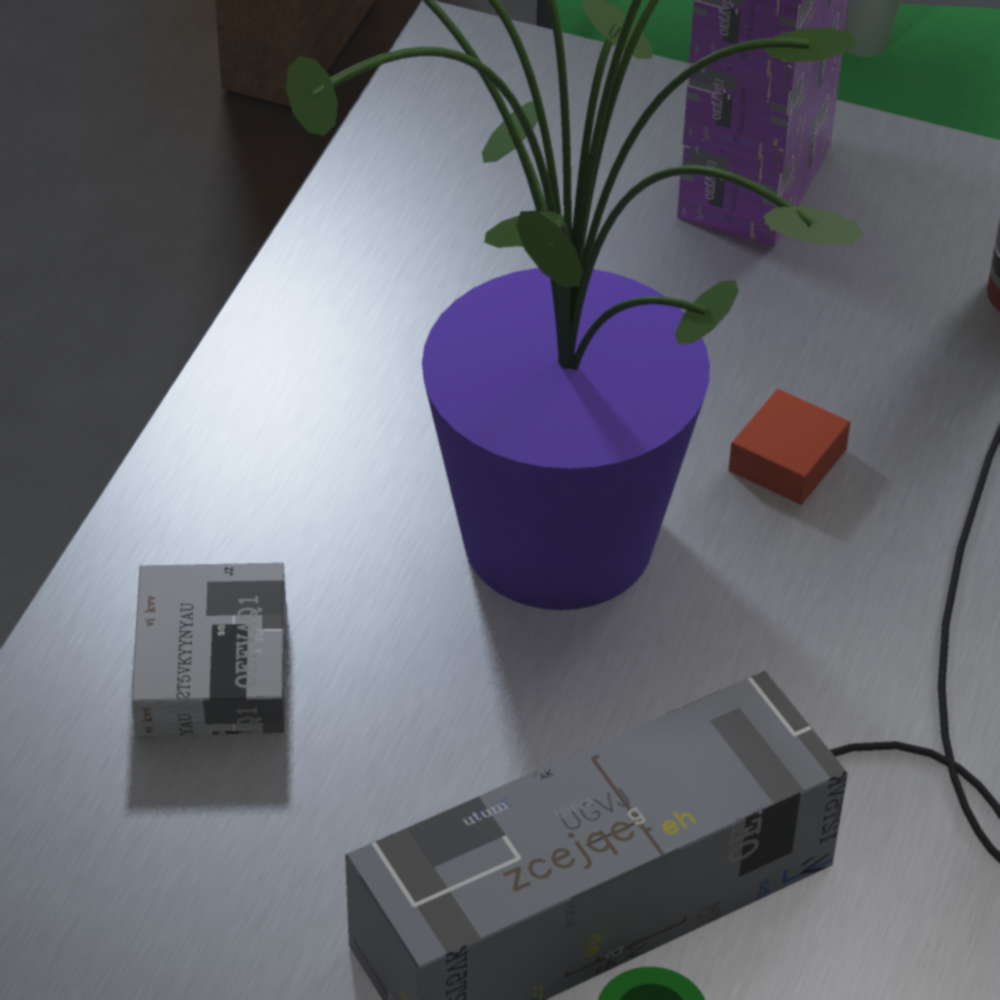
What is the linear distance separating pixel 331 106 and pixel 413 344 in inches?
18.70

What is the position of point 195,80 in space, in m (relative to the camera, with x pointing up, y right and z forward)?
(0.405, -0.294, 2.829)

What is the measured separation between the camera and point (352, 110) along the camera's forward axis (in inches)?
68.66

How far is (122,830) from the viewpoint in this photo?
4.531 ft

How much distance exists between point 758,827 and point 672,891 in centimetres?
4.8

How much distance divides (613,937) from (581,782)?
7.1 centimetres

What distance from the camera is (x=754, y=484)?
1540 mm

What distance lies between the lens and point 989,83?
110.86 inches

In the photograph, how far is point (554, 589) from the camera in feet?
4.797

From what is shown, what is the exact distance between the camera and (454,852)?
1.286 metres

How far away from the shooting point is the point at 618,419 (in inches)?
54.90

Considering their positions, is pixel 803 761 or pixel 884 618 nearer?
pixel 803 761

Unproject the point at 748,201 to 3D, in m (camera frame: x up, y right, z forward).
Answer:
(0.168, 0.140, 1.650)

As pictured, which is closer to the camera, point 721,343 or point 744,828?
point 744,828

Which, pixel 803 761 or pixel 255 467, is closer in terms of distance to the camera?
pixel 803 761

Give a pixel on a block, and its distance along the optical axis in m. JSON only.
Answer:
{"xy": [789, 446], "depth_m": 1.528}

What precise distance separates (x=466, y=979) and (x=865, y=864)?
21.5 centimetres

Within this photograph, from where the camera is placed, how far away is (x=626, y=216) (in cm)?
168.3
